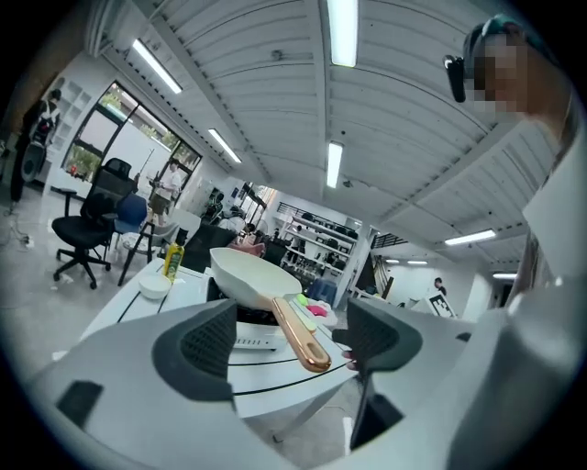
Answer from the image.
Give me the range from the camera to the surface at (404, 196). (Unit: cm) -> Around 233.4 centimetres.
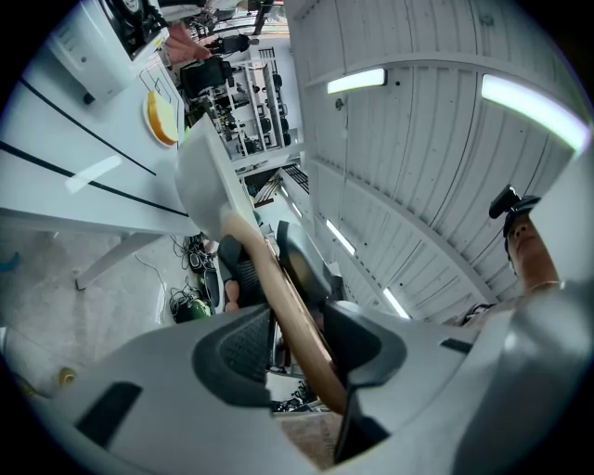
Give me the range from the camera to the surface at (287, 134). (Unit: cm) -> Around 283.8 centimetres.
